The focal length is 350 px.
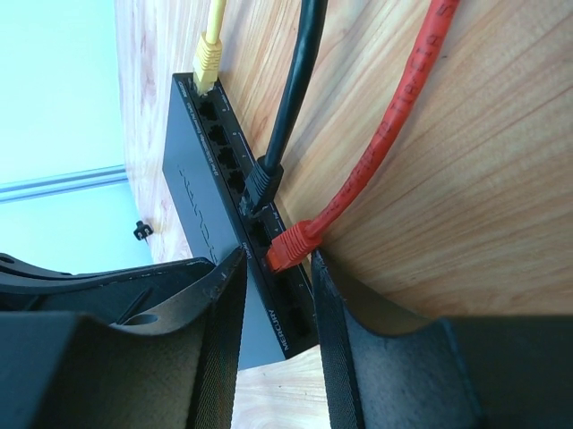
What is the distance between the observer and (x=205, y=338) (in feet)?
0.24

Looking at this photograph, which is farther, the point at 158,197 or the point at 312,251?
the point at 158,197

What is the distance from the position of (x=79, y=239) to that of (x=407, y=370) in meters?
0.79

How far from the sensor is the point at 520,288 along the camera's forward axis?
78 mm

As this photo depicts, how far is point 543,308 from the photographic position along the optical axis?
0.07 metres

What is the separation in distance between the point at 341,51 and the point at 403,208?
53 mm

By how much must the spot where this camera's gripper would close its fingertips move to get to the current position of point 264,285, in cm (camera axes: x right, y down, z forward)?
(-0.7, 1.2, 0.4)

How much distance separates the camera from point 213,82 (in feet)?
0.60

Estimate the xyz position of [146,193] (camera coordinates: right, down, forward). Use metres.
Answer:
(-0.217, -0.031, 0.552)

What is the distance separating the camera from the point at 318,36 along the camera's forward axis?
0.09m

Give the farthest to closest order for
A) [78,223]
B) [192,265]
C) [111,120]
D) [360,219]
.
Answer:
[78,223]
[111,120]
[192,265]
[360,219]

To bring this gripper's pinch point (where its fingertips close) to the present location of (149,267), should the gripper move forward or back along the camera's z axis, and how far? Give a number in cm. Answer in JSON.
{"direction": "forward", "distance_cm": 4.0}

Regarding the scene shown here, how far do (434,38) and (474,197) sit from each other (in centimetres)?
3.8

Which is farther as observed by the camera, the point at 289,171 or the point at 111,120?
the point at 111,120

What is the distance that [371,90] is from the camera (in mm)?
103

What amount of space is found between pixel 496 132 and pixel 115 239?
775 millimetres

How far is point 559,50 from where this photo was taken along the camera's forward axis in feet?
0.20

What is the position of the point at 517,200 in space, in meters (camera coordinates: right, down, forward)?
(0.051, -0.003, 0.074)

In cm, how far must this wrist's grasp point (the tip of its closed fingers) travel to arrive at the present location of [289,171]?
3.9

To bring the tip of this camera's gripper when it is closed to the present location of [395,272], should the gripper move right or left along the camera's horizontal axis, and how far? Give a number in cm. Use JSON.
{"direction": "right", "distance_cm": 3.8}

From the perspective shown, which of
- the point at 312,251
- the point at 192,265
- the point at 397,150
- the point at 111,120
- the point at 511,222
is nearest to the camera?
the point at 511,222

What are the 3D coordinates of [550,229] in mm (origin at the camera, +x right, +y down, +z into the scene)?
(55, 3, 70)

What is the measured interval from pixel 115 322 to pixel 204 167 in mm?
92

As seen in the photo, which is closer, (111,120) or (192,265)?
(192,265)

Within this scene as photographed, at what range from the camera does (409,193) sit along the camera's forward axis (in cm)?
9.9

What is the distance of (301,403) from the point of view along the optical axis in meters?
0.20

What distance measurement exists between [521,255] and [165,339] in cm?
7.6
